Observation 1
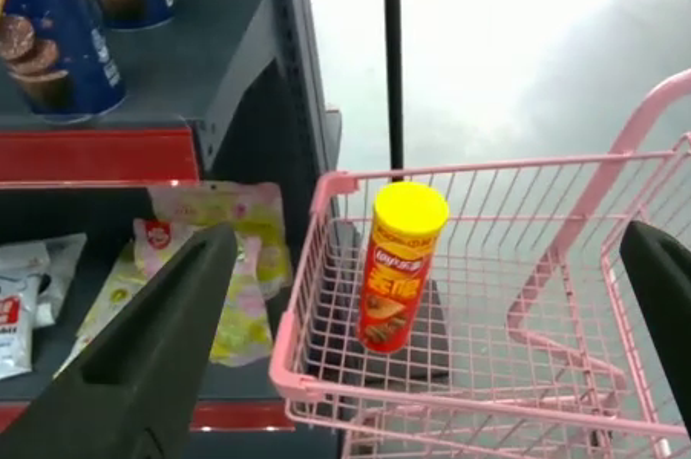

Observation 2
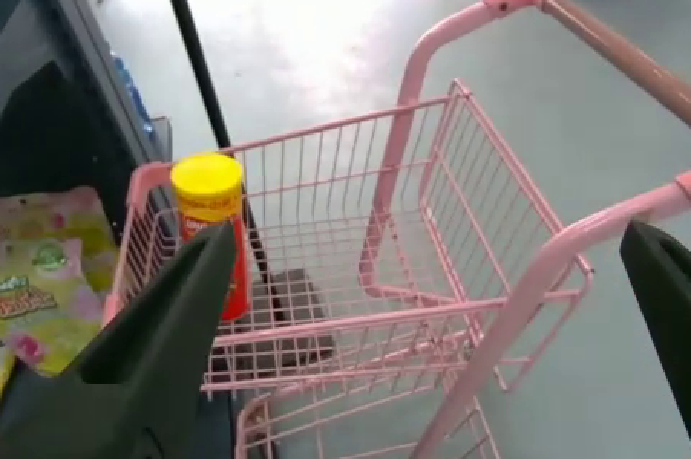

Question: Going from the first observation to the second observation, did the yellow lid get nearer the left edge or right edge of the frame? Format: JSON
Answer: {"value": "left edge"}

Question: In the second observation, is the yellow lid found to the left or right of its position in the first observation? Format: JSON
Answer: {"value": "left"}

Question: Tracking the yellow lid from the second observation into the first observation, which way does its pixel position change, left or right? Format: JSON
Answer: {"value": "right"}

